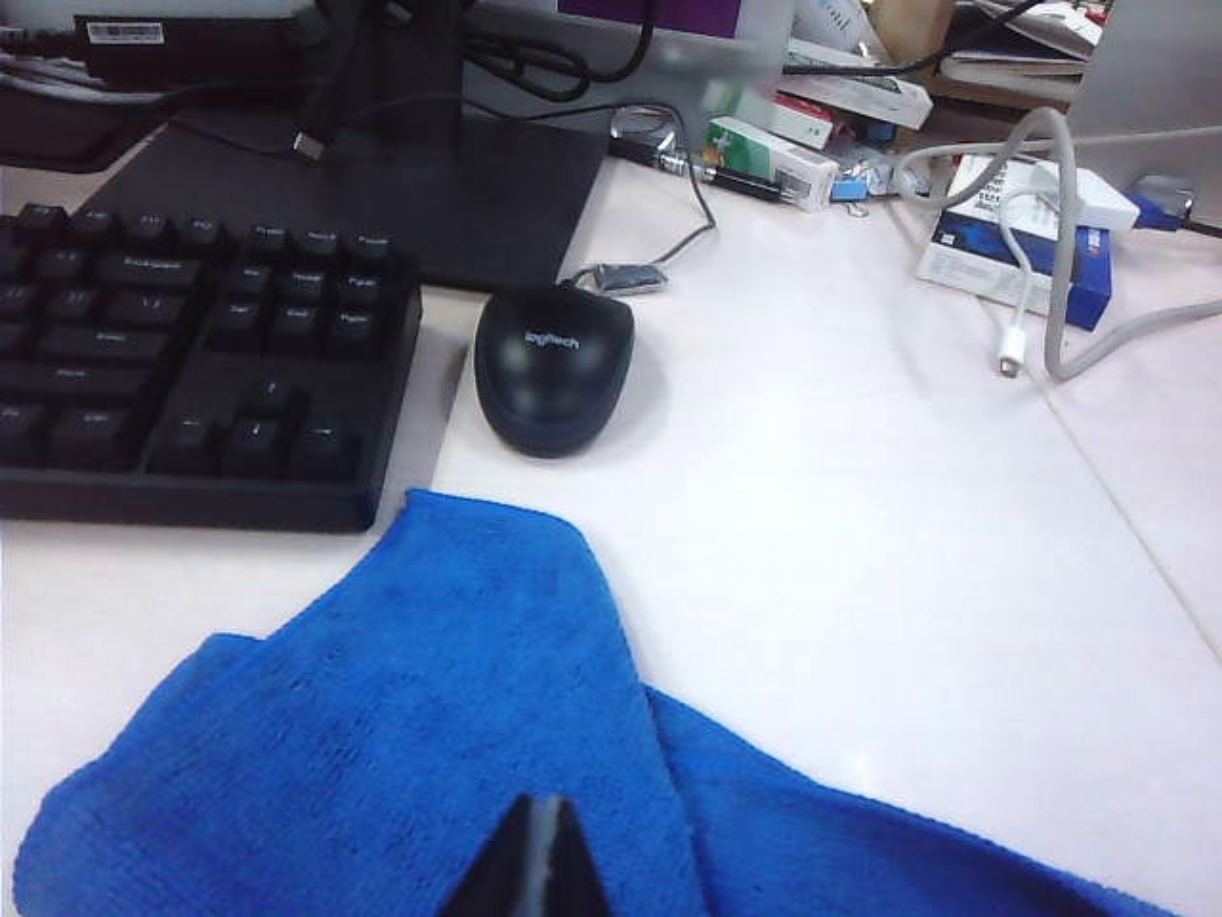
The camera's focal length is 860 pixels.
The real width of the black mouse at (554, 344) is roughly 5.7cm.
